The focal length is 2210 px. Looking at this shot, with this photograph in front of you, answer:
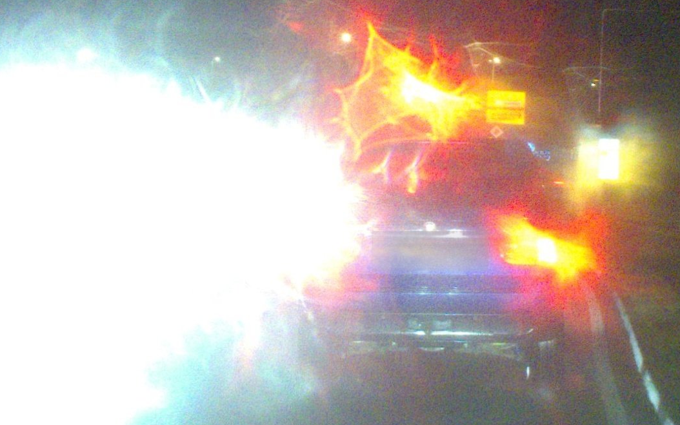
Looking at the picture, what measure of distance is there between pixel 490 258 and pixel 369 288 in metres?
0.78

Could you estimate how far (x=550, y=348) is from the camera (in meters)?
13.8

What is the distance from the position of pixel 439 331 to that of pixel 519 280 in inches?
23.4

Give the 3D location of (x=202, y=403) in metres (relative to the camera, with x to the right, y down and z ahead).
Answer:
(-0.87, 1.20, 14.05)

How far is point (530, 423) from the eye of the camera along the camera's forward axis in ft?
44.7

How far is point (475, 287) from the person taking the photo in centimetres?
1380

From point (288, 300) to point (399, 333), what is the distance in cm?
73

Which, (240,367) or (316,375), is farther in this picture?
(240,367)

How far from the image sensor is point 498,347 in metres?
13.8

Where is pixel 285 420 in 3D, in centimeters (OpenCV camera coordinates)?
(-33, 126, 1343)

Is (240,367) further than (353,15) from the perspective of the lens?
Yes

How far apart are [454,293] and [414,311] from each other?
10.8 inches

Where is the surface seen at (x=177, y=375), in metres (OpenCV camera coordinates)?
(-1.16, 1.15, 15.77)

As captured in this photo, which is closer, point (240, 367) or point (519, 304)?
point (519, 304)

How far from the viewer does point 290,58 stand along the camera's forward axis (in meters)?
13.8

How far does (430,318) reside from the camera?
1374 cm

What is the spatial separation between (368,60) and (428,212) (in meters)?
1.01

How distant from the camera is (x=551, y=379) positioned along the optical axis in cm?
1377

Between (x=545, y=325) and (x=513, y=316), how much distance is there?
8.3 inches

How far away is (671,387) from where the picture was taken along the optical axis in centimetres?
1386

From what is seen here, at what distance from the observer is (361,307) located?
45.4 feet
